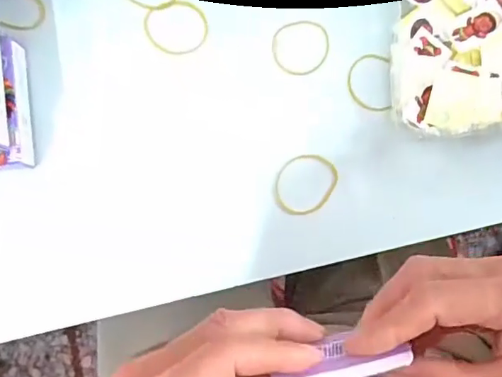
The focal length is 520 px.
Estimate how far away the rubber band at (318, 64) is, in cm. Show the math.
Edge pixels: (271, 47), (330, 47)
Actual size ≈ 4.4 cm
Size in pixels = 330 - 271 = 59 px
Distance = focal length × actual size / size in pixels = 520 × 4.4 / 59 = 38.8 cm
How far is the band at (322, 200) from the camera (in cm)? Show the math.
Edge pixels: (273, 183), (337, 183)
Actual size ≈ 4.7 cm
Size in pixels = 337 - 273 = 64 px
Distance = focal length × actual size / size in pixels = 520 × 4.7 / 64 = 38.2 cm
